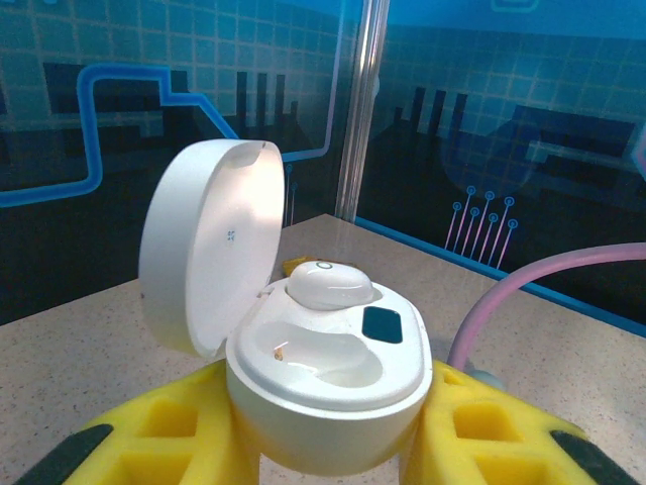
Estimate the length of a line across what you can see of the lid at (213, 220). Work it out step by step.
Real span ≈ 3.7 cm
Edge pixels: (190, 353), (228, 140)
Apparent span = √((228 − 190)² + (353 − 140)²) = 216 px
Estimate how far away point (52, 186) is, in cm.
45.9
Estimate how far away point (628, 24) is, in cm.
56.1
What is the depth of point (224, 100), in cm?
60.6
